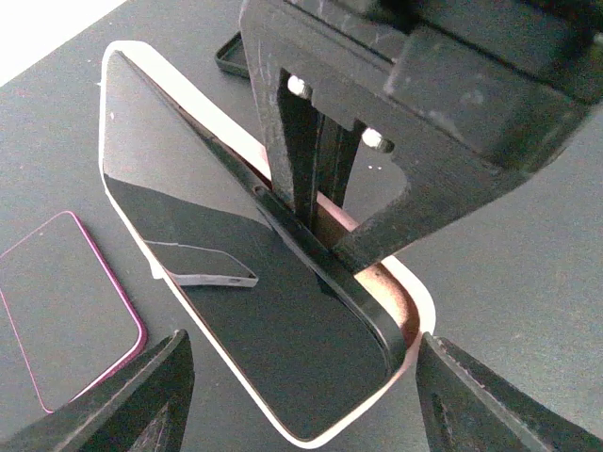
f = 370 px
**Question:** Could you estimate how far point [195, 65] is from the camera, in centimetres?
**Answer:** 38.8cm.

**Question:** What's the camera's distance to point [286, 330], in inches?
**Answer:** 4.5in.

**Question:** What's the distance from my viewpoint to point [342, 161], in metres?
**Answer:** 0.114m.

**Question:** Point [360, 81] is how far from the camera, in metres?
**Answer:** 0.062m.

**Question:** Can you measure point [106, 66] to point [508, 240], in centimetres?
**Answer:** 22.4cm.

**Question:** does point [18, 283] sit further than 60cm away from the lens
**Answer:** No.

